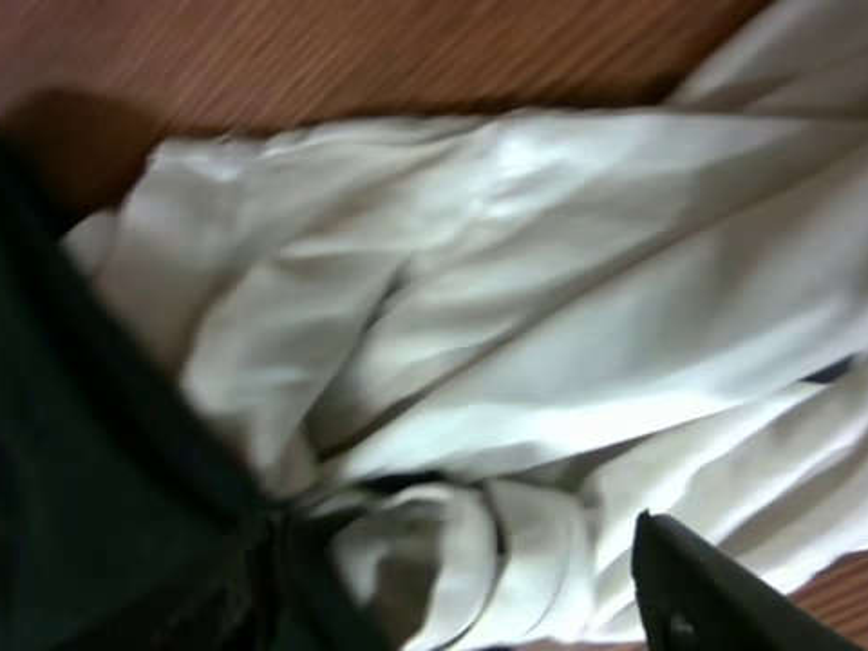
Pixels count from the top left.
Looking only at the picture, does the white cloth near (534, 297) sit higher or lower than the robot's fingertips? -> higher
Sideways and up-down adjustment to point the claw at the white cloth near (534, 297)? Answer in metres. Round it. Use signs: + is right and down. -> +0.02, -0.02
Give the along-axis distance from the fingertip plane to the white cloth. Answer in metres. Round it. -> 0.05
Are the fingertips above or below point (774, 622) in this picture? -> above
